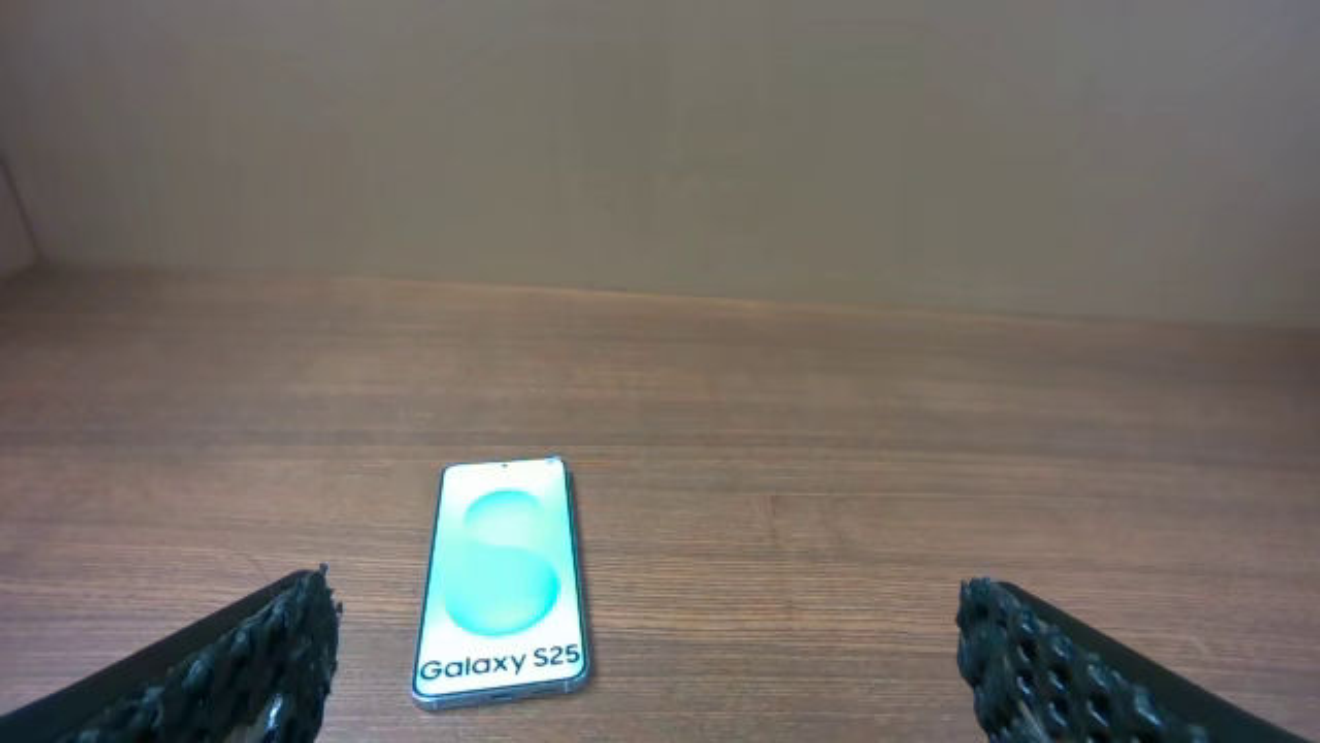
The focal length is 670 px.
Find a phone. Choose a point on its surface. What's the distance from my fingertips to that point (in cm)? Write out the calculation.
Where the fingertips would meet: at (654, 610), depth: about 9.5 cm
Phone: at (502, 632), depth: about 28.1 cm
Ahead = object depth - fingertip depth = 28.1 - 9.5 = 18.6 cm
Right of the fingertips: about -6.6 cm
Down from the fingertips: about 7.5 cm
Straight-line distance = sqrt(ahead^2 + right^2 + down^2) = sqrt(18.6^2 + (-6.6)^2 + 7.5^2) = 21.1 cm
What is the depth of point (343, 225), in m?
0.589
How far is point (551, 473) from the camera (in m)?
0.374
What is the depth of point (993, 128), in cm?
55.0
